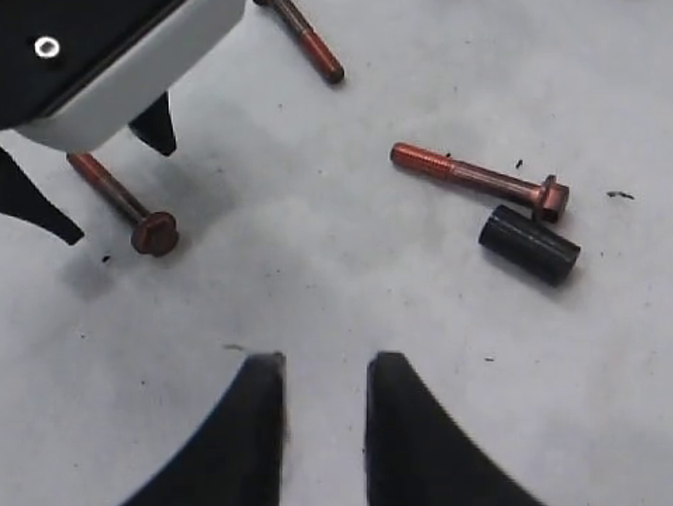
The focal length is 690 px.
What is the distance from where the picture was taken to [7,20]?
143mm

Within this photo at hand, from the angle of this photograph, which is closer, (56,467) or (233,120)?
(56,467)

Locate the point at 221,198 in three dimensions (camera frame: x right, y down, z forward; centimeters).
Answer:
(-5.1, -2.4, 30.5)

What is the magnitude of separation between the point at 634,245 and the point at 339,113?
137mm

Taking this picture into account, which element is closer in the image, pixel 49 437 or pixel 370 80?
pixel 49 437

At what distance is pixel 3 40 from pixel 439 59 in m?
0.220

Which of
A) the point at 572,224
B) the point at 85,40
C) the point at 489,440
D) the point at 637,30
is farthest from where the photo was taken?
the point at 637,30

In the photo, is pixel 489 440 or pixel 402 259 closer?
pixel 489 440

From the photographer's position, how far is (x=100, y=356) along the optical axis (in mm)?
281

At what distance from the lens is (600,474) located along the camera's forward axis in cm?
24.2

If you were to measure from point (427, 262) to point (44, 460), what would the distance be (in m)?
0.167

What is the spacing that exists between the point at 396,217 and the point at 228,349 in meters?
0.088

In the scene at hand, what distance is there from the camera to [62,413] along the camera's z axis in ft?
0.894

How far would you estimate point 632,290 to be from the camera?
26.6cm

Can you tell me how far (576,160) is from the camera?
29.2 centimetres

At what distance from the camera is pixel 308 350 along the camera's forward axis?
10.69 inches

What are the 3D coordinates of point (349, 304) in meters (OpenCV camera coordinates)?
(0.005, 0.021, 0.277)

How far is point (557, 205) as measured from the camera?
0.269 m

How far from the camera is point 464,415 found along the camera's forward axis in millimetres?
255

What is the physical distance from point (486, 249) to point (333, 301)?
65 millimetres

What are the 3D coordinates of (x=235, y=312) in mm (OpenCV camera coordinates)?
(-41, 24, 282)

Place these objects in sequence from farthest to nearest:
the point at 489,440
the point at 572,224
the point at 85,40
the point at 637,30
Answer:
the point at 637,30
the point at 572,224
the point at 489,440
the point at 85,40
